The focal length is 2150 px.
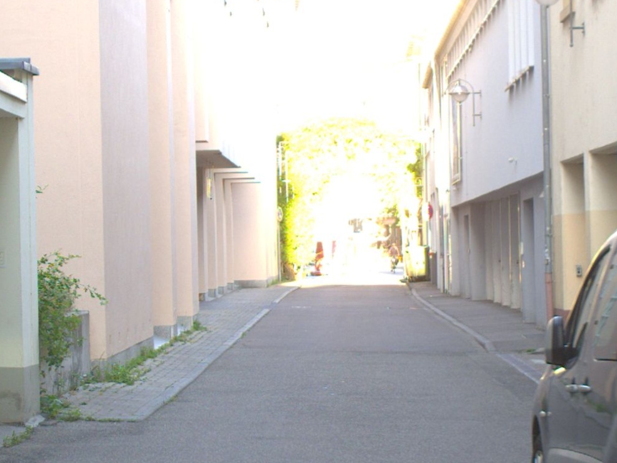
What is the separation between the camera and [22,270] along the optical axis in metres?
18.6

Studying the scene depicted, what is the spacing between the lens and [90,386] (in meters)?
22.6

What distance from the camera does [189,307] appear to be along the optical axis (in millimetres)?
34091

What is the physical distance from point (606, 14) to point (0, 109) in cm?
1347

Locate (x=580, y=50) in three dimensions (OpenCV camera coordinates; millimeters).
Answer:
(3971, -2620, 31717)

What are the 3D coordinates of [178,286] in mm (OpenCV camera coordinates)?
(-2065, 867, 33998)

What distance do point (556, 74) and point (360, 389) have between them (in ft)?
43.1

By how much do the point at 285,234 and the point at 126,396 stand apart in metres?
55.2

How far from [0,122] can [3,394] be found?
208 centimetres

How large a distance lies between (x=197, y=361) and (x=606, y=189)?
586 centimetres

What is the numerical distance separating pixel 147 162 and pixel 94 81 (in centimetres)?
312

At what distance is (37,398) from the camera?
61.0 ft

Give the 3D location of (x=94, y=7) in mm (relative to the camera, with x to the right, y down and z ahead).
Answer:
(-2437, -2536, 24441)

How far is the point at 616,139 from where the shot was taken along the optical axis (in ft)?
90.5

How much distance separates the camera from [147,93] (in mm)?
27683

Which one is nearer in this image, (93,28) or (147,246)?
(93,28)

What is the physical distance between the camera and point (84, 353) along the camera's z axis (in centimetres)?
1985

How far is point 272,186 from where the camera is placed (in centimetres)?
7685

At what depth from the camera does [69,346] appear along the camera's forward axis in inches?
782
